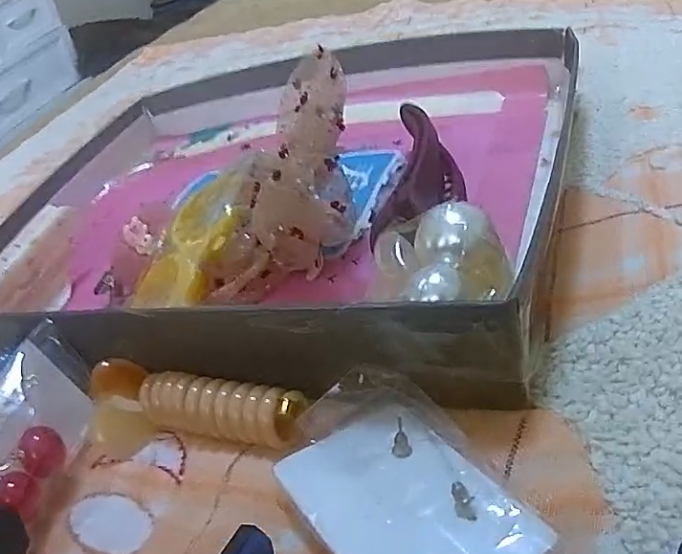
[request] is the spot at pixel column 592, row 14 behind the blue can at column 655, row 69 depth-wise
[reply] No blue can in view, so I can't say.
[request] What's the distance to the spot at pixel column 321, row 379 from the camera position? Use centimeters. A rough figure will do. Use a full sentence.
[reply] The distance from the camera to the spot at pixel column 321, row 379 comes out to 17 cm.
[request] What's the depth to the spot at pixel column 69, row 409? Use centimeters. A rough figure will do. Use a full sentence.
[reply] Looking through the camera, the spot at pixel column 69, row 409 is about 19 cm away.
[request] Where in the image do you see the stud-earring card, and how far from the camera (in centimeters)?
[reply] column 414, row 520, 12 cm
